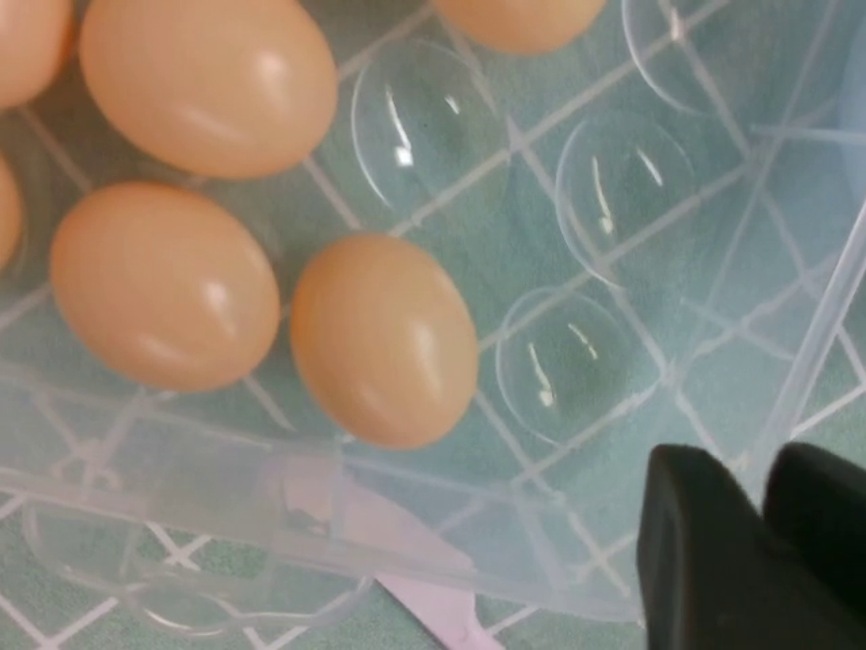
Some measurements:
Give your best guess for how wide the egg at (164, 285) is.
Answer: 0.051 meters.
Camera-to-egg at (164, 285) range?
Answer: 0.174 meters.
